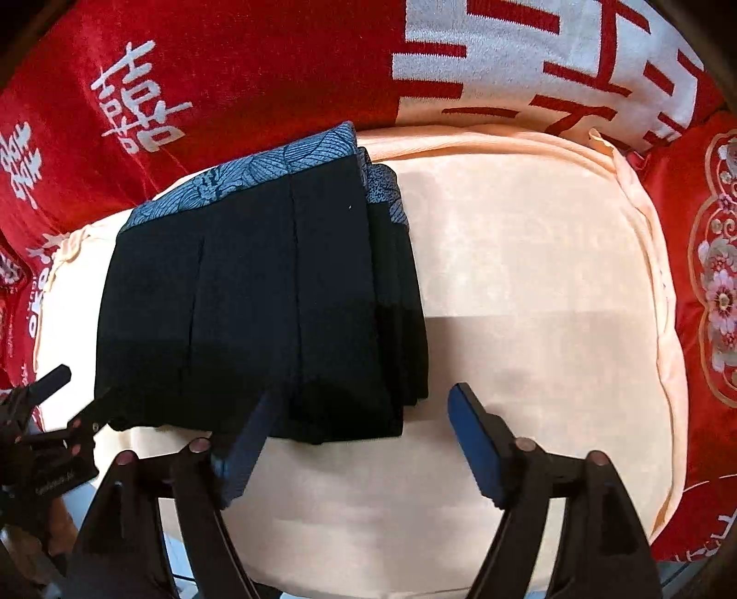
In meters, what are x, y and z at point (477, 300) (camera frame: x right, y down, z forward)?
(0.081, -0.009, 0.188)

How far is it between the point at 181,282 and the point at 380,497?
20.7cm

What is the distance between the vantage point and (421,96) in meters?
0.176

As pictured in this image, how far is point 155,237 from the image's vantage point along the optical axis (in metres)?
0.182

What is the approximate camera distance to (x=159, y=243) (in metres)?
0.181

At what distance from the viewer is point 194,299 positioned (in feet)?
0.542

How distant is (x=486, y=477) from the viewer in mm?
71

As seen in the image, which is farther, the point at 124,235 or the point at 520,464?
the point at 124,235

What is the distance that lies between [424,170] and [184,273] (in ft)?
0.678

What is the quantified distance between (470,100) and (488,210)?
0.099m

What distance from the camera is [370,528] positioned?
16.5 cm

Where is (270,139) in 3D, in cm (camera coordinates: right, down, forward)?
(-9.1, -17.1, 23.0)

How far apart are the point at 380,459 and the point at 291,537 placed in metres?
0.106

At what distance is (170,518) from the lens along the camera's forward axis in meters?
0.187

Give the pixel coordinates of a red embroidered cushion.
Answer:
[708, 276]

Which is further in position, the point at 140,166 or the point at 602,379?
the point at 140,166

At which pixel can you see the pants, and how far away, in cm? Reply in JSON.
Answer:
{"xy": [258, 300], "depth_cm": 15.7}

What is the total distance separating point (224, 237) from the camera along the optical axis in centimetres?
17.4

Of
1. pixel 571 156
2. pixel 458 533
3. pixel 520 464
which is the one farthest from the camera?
pixel 571 156
